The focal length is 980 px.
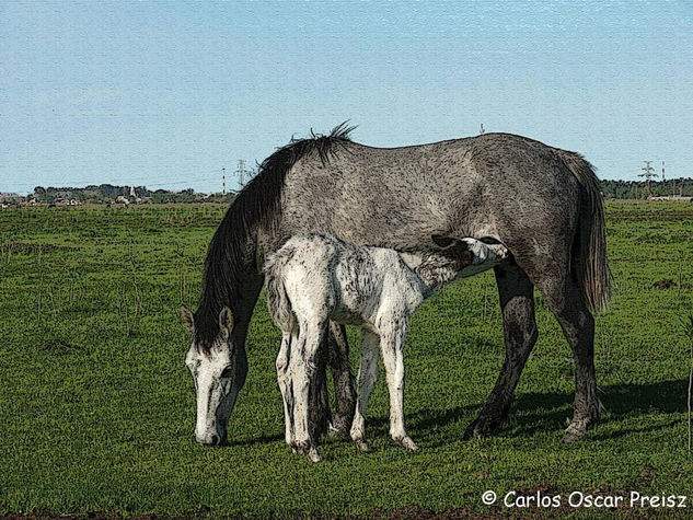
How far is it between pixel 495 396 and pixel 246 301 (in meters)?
2.73

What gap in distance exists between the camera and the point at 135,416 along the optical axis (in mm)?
11125

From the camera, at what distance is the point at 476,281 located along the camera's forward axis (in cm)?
2484

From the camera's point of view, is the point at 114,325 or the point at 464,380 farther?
the point at 114,325

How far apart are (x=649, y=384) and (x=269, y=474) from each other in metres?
6.25

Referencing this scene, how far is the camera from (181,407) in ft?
37.9

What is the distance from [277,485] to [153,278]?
1893 centimetres

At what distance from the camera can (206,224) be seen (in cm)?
5306

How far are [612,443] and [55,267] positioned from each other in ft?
74.8

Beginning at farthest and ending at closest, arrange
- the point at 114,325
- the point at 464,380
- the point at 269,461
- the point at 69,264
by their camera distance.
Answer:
the point at 69,264
the point at 114,325
the point at 464,380
the point at 269,461

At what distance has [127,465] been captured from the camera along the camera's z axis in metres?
8.80

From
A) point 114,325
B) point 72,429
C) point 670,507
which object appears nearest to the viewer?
point 670,507

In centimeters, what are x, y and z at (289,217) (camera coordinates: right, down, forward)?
(-56, -42, 971)

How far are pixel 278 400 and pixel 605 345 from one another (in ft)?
20.8

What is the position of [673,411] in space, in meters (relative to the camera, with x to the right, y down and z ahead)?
(3.60, 1.66, 10.84)

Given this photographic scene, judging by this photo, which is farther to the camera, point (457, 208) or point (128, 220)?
point (128, 220)

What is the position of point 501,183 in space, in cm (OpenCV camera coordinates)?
(150, -74, 952)

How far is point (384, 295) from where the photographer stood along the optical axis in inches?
357

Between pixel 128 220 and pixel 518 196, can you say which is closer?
pixel 518 196

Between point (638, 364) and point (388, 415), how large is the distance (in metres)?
5.04

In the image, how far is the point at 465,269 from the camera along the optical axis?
9539 mm

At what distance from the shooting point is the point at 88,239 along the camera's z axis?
41781 millimetres

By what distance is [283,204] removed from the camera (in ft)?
32.0
